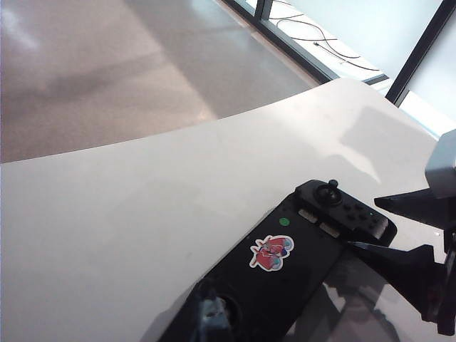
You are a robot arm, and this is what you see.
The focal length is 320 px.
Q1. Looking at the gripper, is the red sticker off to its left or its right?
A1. right

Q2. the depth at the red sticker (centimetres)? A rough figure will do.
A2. 30 cm

